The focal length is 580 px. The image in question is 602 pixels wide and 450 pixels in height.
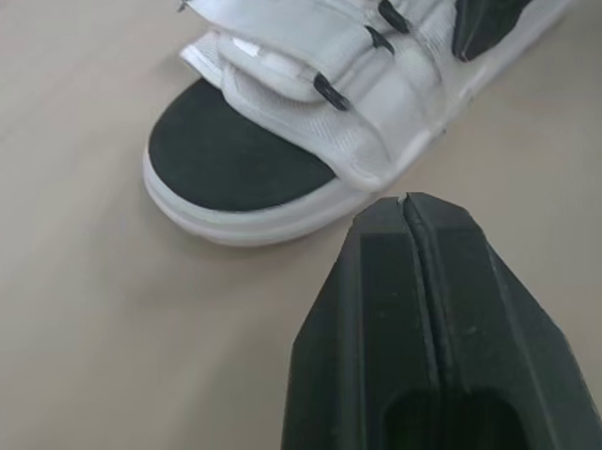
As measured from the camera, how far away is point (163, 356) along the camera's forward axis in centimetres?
18.5

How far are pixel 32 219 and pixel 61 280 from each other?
4.6 cm

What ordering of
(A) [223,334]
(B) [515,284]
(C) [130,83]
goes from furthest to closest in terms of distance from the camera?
(C) [130,83] → (A) [223,334] → (B) [515,284]

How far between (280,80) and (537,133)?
0.10 meters

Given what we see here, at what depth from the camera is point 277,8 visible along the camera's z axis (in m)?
0.22

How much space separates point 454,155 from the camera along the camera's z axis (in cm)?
22.4

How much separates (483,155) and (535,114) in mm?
35

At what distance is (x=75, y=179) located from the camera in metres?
0.27

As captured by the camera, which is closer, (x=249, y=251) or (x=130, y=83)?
(x=249, y=251)

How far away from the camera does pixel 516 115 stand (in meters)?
0.23

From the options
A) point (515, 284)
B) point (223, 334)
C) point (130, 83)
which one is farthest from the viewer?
point (130, 83)

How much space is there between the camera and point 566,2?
0.879 ft

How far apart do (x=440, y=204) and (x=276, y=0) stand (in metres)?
0.17

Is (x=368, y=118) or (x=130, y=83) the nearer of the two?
(x=368, y=118)

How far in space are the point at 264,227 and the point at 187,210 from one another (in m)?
0.03

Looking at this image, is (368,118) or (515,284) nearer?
(515,284)

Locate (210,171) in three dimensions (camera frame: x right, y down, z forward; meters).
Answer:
(-0.032, -0.020, 0.210)

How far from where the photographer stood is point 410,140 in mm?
215

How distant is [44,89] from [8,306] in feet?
0.55

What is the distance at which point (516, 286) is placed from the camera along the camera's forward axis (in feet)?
0.22

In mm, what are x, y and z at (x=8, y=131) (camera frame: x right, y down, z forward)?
(-152, -49, 310)

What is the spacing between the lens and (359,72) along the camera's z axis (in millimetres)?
200

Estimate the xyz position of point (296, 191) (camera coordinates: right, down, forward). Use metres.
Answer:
(-0.001, -0.012, 0.195)
